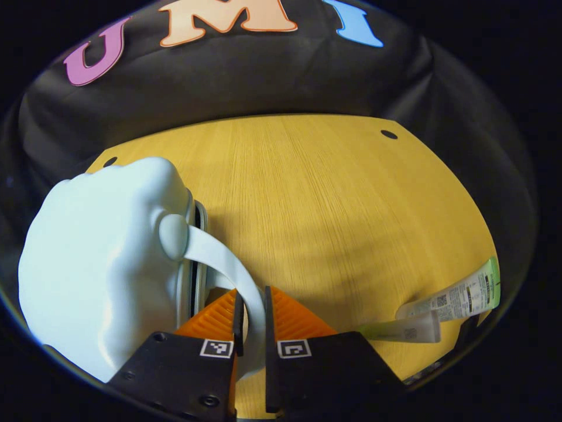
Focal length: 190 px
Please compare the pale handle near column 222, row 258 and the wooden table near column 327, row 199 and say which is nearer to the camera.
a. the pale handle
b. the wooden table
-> a
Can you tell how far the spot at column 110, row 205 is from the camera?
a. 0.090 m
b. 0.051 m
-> a
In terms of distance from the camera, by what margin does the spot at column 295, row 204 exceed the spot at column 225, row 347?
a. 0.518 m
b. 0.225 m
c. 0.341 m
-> b
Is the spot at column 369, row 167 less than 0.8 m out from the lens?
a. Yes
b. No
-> a
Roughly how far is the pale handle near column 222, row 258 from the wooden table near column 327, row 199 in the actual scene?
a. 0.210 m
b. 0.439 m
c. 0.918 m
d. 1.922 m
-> a
